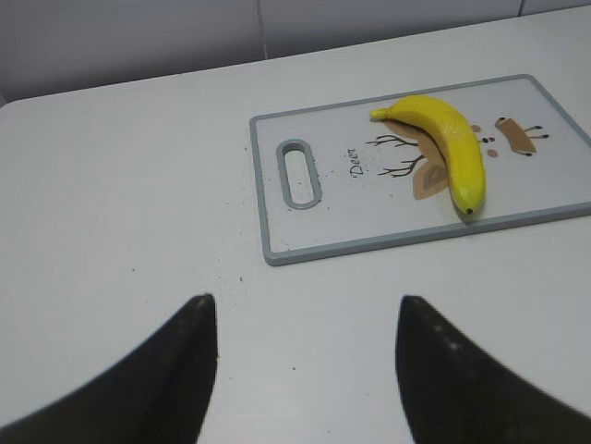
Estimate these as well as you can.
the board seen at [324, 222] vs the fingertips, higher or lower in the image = Higher
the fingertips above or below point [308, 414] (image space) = Above
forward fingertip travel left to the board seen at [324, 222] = 303 mm
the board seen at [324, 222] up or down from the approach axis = Down
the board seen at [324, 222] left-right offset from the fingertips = Right: 21 mm
